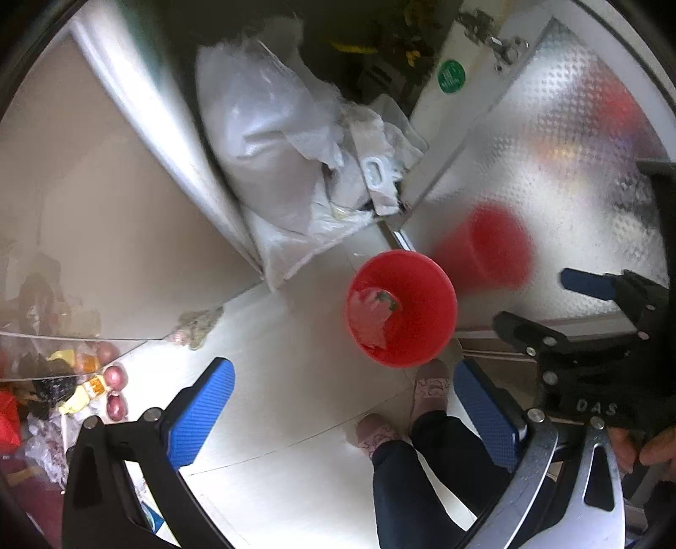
### Check the photo: how much farther is the point at (268, 395) than the point at (511, 321)? No need to be exact. Reply in plain English.
Depth difference is 0.51 m.

### Camera distance of the point at (284, 102)? No need to be exact. Reply in plain English.
0.25 m.

### Compare the point at (515, 386) with the point at (392, 115): which one is closer to the camera? Reply in plain English.
The point at (392, 115) sits closer.

### What's the distance between the point at (235, 206) and the point at (284, 102)? No need to be exact. Reply in plain English.
That's roughly 0.25 m.

### Estimate the distance that separates the point at (392, 115) and the point at (511, 321). No need to be exact. Reply in plain English.
Looks like 0.41 m.

### What's the z-distance of the point at (473, 203) from the camera? No need to be exact. Reply in plain English.
Close to 0.37 m.

